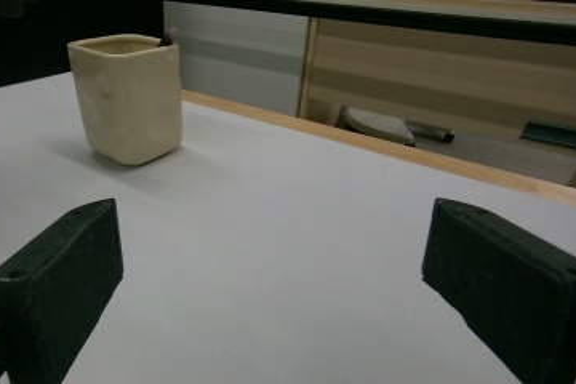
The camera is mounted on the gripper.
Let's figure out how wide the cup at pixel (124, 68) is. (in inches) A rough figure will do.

around 4 in

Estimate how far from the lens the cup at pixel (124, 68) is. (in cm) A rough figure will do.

around 29 cm

